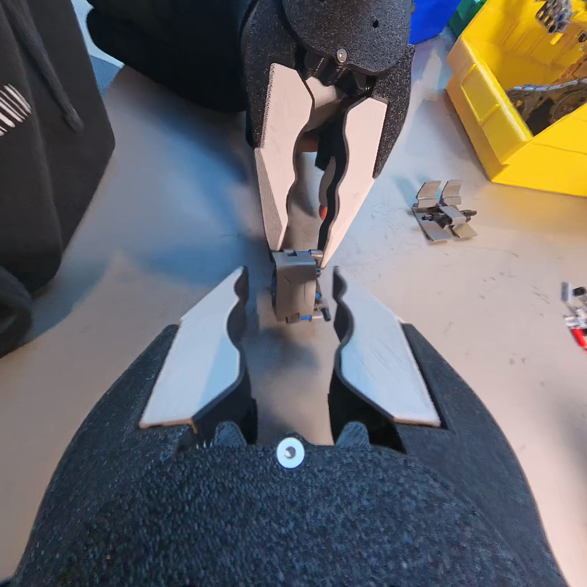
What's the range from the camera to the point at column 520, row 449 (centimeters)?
16.6
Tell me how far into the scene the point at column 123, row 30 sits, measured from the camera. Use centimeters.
22.3
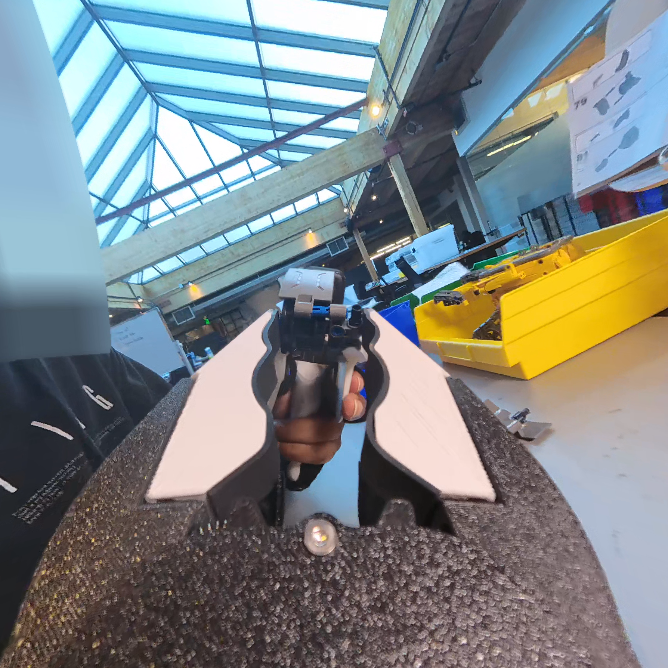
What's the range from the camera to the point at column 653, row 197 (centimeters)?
363.0
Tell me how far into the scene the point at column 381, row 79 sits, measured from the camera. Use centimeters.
462.1
